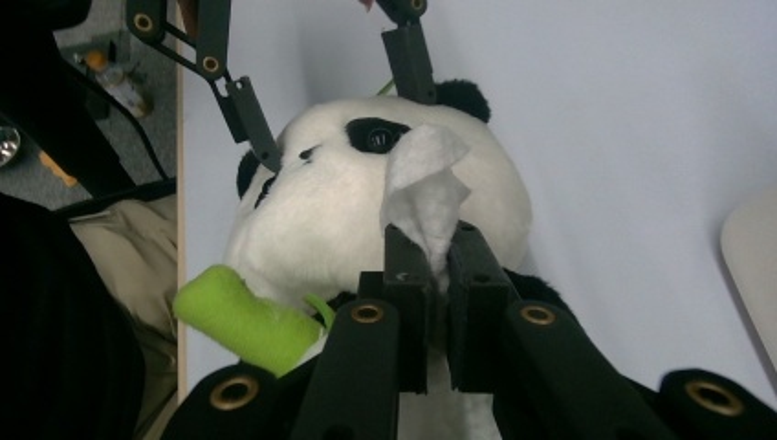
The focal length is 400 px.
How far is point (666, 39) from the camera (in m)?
0.307
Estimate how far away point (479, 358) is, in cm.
7.6
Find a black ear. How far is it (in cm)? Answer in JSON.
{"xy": [460, 96], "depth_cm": 18.5}
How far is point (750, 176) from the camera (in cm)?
25.7
